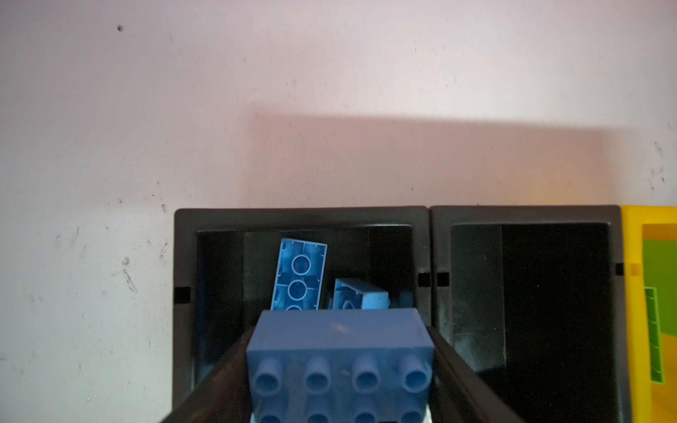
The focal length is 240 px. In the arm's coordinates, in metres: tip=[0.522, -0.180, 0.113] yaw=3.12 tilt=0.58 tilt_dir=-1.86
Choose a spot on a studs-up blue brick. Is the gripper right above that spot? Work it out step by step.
Studs-up blue brick: pixel (339, 366)
Spot straight below the gripper: (339, 341)
Gap right in the image ≈ -0.004 m
Gap up in the image ≈ 0.003 m
Image right, in the arm's axes = (cos(yaw), sin(yaw)) = (cos(3.12), sin(3.12)) = (-1.000, 0.022)
Image up, in the arm's axes = (-sin(yaw), cos(yaw)) = (-0.022, -1.000)
Move = gap right × image right + gap up × image up = -0.004 × (-1.000, 0.022) + 0.003 × (-0.022, -1.000) = (0.004, -0.003) m
Goal = tip + move = (0.522, -0.180) + (0.004, -0.003) = (0.526, -0.183) m
Length of the move = √(0.004² + (-0.003)²) = 0.005 m
Lined up (within 0.02 m)? 0.005 < 0.02, so yes
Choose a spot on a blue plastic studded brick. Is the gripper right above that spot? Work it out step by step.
Blue plastic studded brick: pixel (302, 257)
Spot straight below the gripper: (339, 341)
Gap right in the image ≈ -0.015 m
Gap up in the image ≈ 0.024 m
Image right, in the arm's axes = (cos(yaw), sin(yaw)) = (cos(3.12), sin(3.12)) = (-1.000, 0.022)
Image up, in the arm's axes = (-sin(yaw), cos(yaw)) = (-0.022, -1.000)
Move = gap right × image right + gap up × image up = -0.015 × (-1.000, 0.022) + 0.024 × (-0.022, -1.000) = (0.014, -0.024) m
Goal = tip + move = (0.522, -0.180) + (0.014, -0.024) = (0.536, -0.204) m
Length of the move = √(0.014² + (-0.024)²) = 0.028 m
Lined up (within 0.02 m)? 0.028 ≥ 0.02, so no
